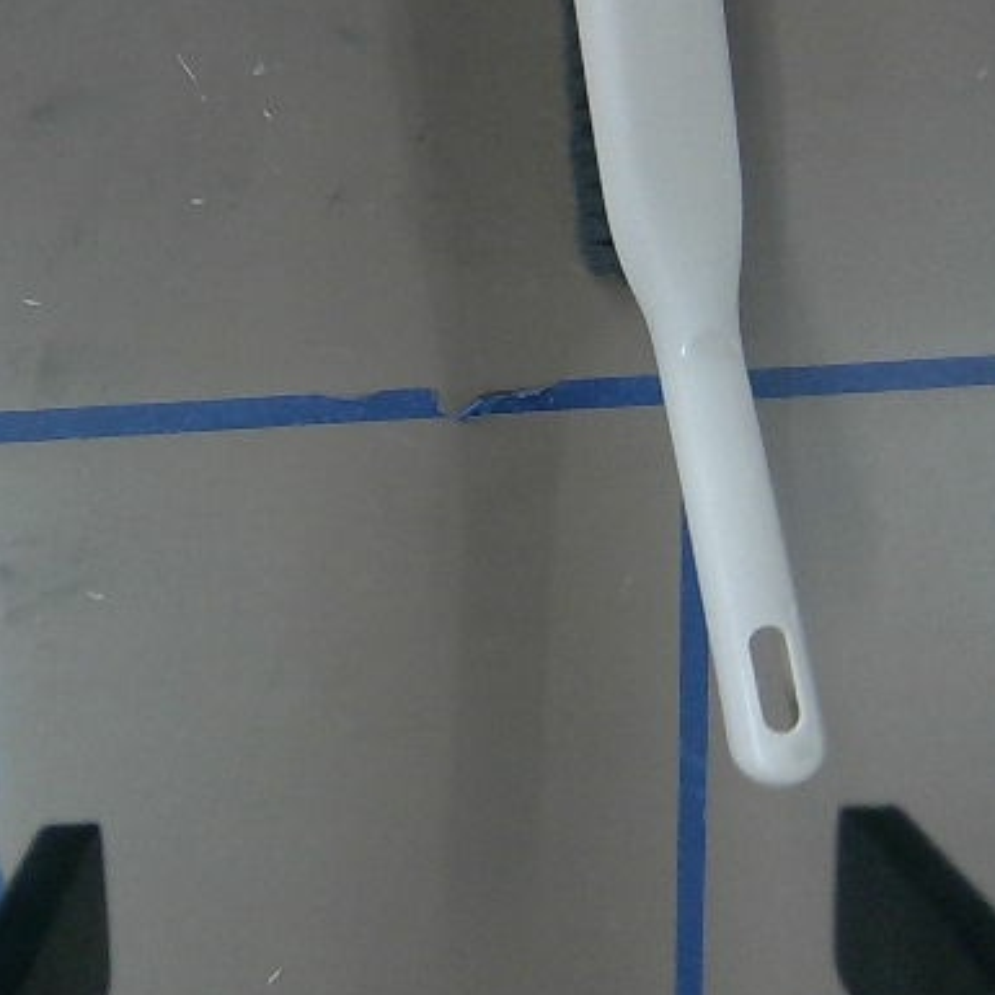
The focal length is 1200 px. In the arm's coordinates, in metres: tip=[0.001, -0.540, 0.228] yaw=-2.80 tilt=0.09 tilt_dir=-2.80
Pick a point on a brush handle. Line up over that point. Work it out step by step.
Brush handle: pixel (766, 683)
Spot straight below the gripper: (356, 518)
Offset right in the image ~ 0.102 m
Offset up in the image ~ -0.031 m
Image right, in the arm's axes = (cos(yaw), sin(yaw)) = (cos(-2.80), sin(-2.80)) = (-0.942, -0.335)
Image up, in the arm's axes = (-sin(yaw), cos(yaw)) = (0.335, -0.942)
Move = offset right * image right + offset up * image up = 0.102 * (-0.942, -0.335) + (-0.031) * (0.335, -0.942) = (-0.106, -0.005) m
Target = tip + move = (0.001, -0.540) + (-0.106, -0.005) = (-0.105, -0.545) m
Distance to move = sqrt((-0.106)**2 + (-0.005)**2) = 0.106 m
Lined up before the move (within 0.02 m)? 0.106 >= 0.02, so no
